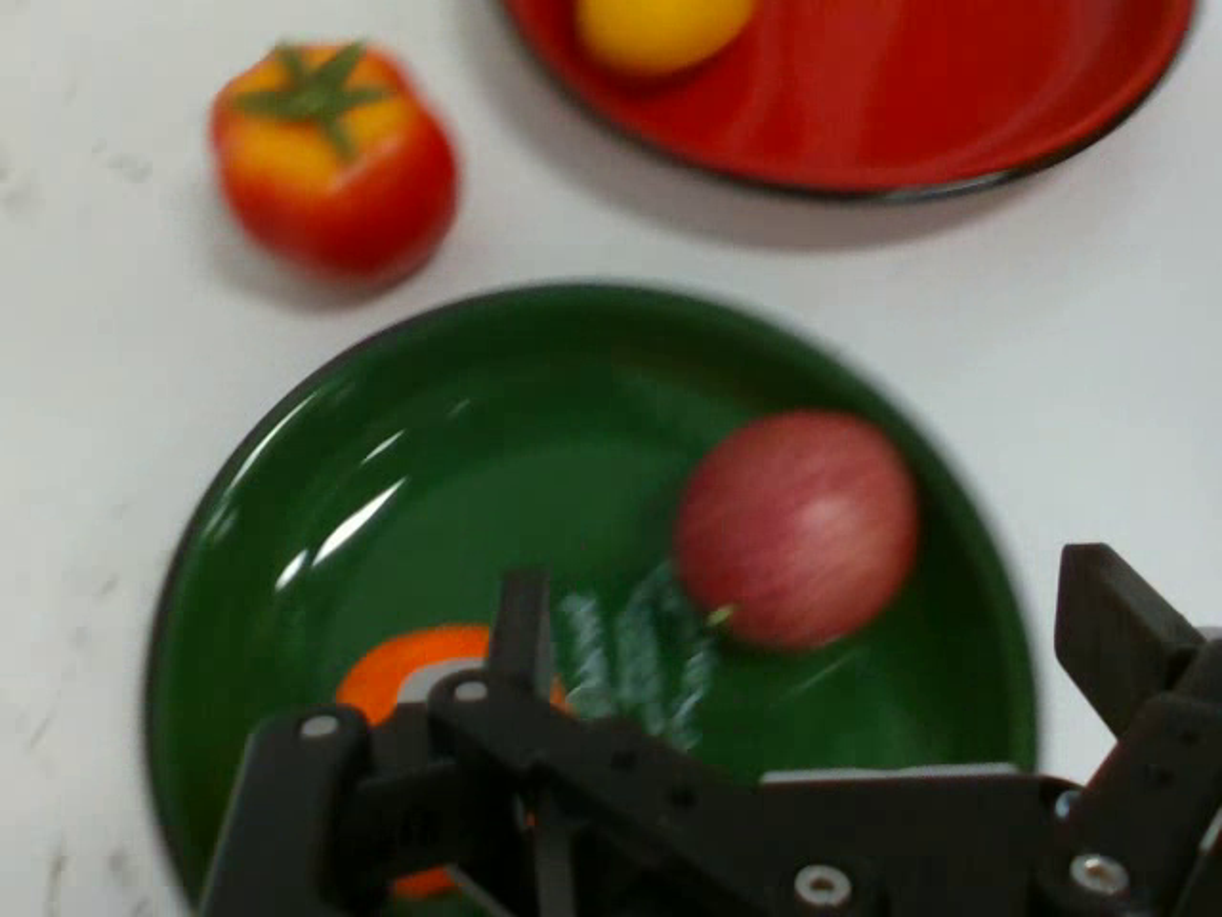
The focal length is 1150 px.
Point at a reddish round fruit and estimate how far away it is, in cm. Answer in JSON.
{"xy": [799, 516], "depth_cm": 28.1}
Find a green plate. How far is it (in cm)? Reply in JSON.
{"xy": [510, 428], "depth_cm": 33.6}
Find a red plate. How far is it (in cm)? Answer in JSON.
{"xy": [837, 96], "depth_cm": 39.0}
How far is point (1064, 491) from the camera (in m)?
0.336
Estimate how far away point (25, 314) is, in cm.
35.6
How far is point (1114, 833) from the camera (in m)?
0.098
